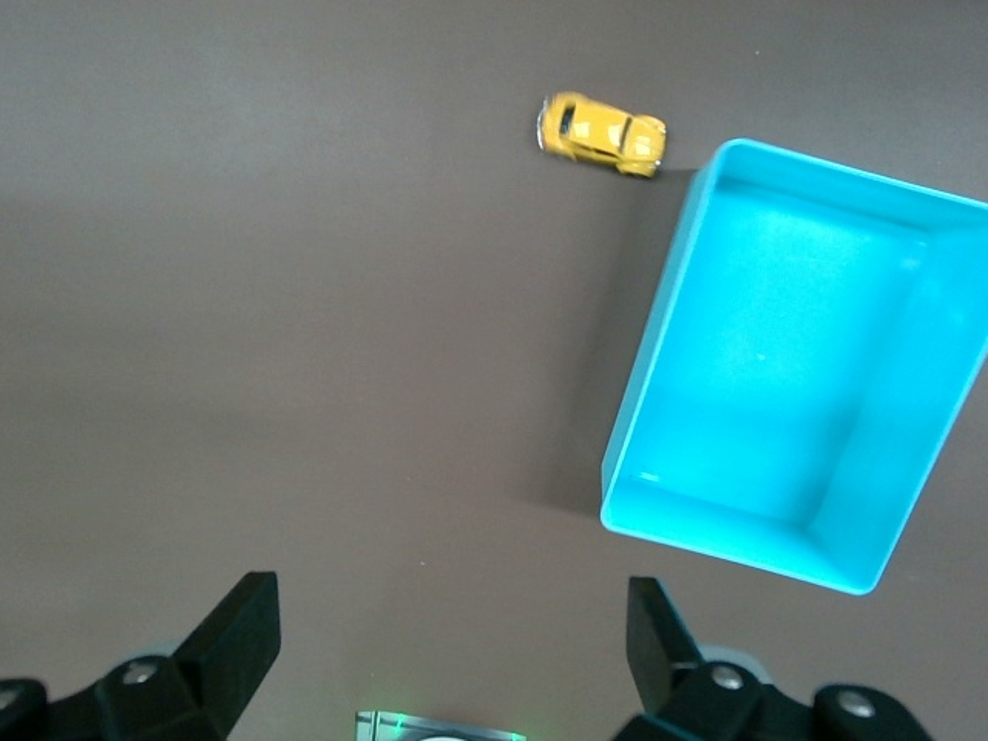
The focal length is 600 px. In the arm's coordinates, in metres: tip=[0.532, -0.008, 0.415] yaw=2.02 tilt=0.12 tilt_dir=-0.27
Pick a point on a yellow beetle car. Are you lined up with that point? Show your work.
Yellow beetle car: at (588, 130)
Where the gripper would land: (515, 346)
Error right in the image ≈ 0.065 m
Error up in the image ≈ 0.190 m
Image right, in the arm's axes = (cos(yaw), sin(yaw)) = (cos(2.02), sin(2.02)) = (-0.434, 0.901)
Image up, in the arm's axes = (-sin(yaw), cos(yaw)) = (-0.901, -0.434)
Move = error right × image right + error up × image up = 0.065 × (-0.434, 0.901) + 0.190 × (-0.901, -0.434) = (-0.199, -0.024) m
Goal = tip + move = (0.532, -0.008) + (-0.199, -0.024) = (0.333, -0.032) m
Length of the move = √((-0.199)² + (-0.024)²) = 0.200 m
Lined up (within 0.02 m)? 0.200 ≥ 0.02, so no
